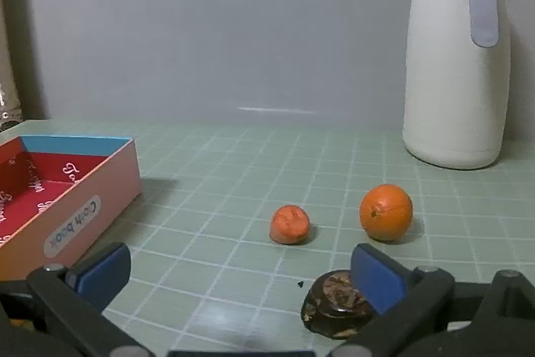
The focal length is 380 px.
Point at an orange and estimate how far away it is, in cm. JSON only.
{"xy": [384, 213], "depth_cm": 25.6}
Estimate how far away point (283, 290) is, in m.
0.237
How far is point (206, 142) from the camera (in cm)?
51.3
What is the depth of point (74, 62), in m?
0.683
